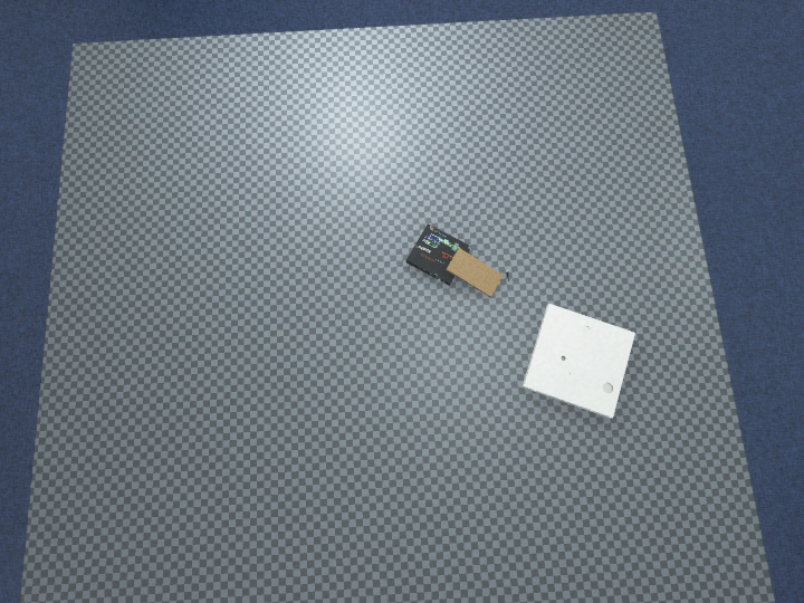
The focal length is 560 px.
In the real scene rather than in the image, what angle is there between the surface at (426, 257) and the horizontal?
0 degrees

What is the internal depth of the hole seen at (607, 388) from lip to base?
0.008 meters

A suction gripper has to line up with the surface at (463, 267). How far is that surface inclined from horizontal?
12 degrees

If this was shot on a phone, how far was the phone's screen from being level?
14 degrees

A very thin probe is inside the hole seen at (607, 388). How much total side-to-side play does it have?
0.018 meters

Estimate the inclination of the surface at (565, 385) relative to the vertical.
90 degrees

